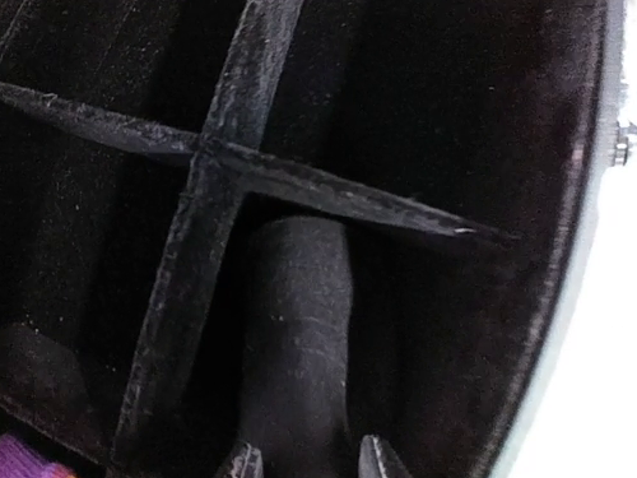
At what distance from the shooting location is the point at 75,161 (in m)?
0.145

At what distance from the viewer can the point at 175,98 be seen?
14.5 cm

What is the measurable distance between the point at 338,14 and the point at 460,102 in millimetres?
55

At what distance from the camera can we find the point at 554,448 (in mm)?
148

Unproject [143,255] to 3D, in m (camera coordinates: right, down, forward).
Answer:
(-0.061, 0.006, 0.144)

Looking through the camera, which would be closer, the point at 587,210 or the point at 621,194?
the point at 587,210

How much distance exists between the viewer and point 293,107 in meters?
0.146

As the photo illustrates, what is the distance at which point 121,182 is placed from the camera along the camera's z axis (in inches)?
5.68

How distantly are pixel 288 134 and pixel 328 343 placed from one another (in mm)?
74

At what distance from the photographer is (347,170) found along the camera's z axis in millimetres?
146

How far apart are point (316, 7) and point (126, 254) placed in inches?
4.46

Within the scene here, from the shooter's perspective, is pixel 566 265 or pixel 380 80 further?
pixel 380 80

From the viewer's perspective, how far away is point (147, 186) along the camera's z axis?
14.4cm

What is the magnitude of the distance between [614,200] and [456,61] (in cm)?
8.6

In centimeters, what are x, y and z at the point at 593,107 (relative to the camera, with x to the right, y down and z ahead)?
(5.9, -2.8, 7.8)

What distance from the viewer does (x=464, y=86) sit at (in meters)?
0.142

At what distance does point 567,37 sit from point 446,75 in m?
0.055

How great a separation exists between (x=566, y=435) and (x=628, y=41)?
174 mm

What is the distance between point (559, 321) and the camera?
7.5 centimetres

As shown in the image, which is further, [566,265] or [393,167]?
[393,167]

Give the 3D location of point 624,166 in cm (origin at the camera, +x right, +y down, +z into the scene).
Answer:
(12.8, -2.9, 15.0)
